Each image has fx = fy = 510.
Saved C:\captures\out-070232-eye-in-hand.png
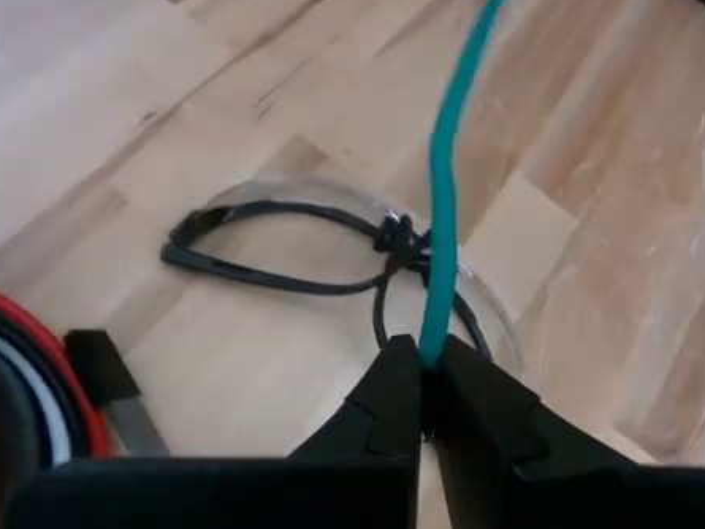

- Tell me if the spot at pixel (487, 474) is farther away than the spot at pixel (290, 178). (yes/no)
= No
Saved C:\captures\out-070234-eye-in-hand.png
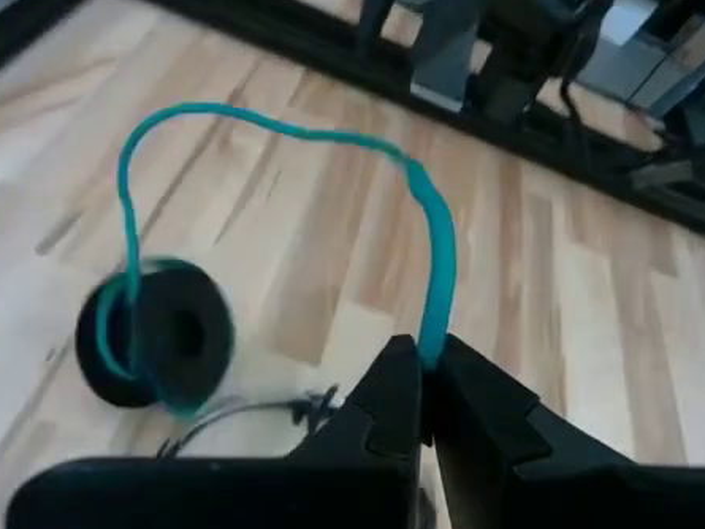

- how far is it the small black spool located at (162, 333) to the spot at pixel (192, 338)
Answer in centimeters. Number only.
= 1.4
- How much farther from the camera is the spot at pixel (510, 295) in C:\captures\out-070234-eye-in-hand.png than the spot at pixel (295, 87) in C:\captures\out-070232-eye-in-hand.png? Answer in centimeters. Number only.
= 14.9
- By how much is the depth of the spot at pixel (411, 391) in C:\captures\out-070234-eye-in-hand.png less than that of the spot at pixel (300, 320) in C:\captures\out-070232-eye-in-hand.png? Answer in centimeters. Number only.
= 11.7
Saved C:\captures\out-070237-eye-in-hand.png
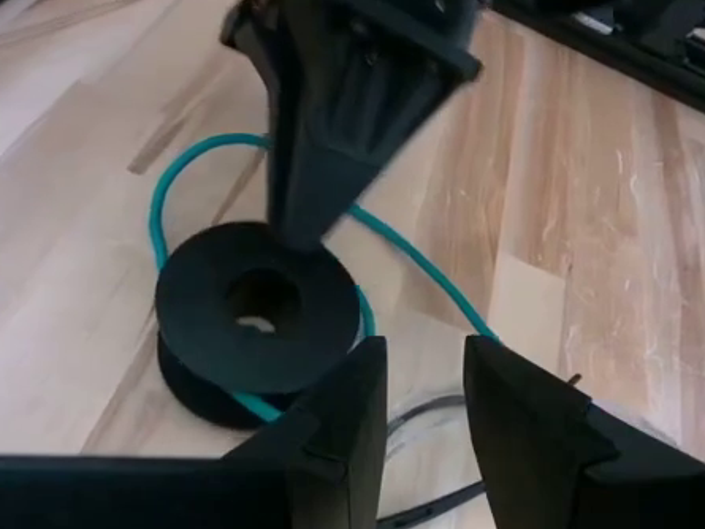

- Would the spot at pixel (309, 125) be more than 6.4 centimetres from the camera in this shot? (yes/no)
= Yes
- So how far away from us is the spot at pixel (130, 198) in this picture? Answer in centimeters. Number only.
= 21.7
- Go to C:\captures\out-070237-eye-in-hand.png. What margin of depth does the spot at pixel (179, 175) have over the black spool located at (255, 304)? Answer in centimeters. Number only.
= 4.1
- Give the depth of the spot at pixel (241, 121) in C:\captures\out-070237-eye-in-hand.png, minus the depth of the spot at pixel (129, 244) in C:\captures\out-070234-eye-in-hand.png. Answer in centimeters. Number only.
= -4.5
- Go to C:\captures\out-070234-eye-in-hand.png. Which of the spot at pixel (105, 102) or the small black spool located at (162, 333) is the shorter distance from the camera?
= small black spool located at (162, 333)
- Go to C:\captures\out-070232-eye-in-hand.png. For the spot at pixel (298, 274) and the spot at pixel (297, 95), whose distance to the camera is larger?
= spot at pixel (297, 95)
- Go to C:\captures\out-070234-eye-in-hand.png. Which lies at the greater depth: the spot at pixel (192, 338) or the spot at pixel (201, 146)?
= spot at pixel (201, 146)
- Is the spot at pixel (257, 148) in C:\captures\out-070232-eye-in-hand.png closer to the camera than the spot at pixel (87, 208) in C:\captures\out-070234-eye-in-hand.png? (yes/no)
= Yes
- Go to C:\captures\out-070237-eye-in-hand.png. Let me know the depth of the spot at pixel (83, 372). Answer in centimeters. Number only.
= 17.8
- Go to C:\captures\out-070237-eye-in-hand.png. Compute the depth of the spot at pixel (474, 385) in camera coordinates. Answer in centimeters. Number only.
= 8.9
